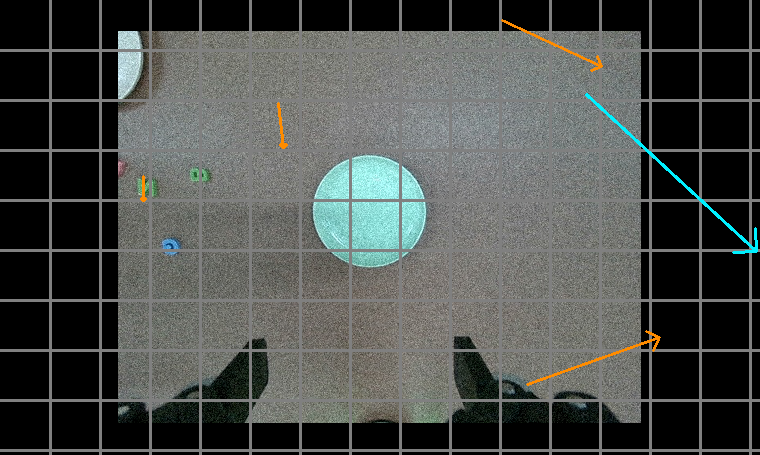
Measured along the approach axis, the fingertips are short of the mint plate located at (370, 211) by 41.8 centimetres.
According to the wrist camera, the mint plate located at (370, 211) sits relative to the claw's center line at 4.2 centimetres up.
